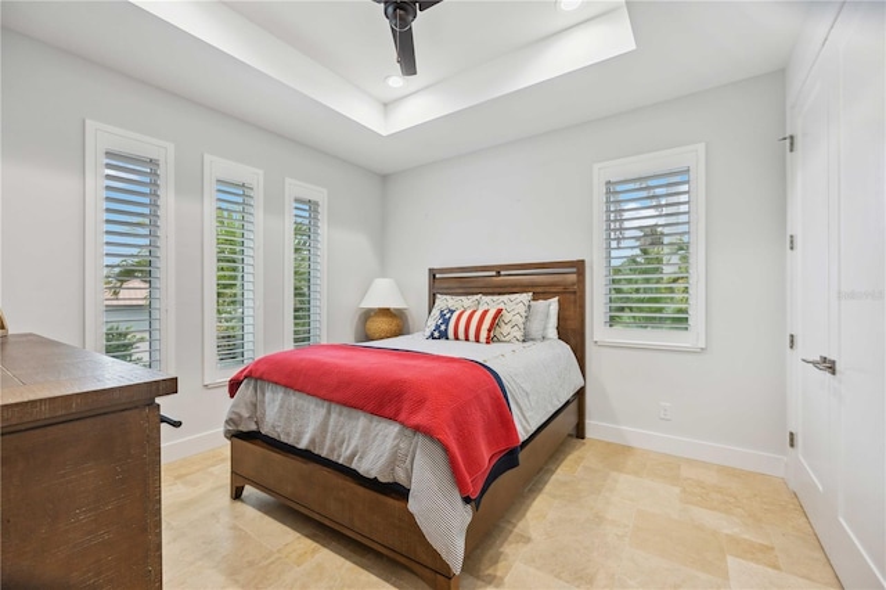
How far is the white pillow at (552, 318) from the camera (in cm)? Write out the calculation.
Edges: (552, 298), (551, 339)
Real span ≈ 34.5 cm
Span in pixels = √((552 − 551)² + (339 − 298)²) = 41 px
Focal length ≈ 390 px
Distance from the camera = focal length × real span / span in pixels = 390 × 34.5 / 41 = 328.2 cm
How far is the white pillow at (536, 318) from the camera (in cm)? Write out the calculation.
Edges: (540, 300), (532, 341)
Real span ≈ 34.9 cm
Span in pixels = √((540 − 532)² + (341 − 300)²) = 42 px
Distance from the camera = focal length × real span / span in pixels = 390 × 34.9 / 42 = 324.1 cm
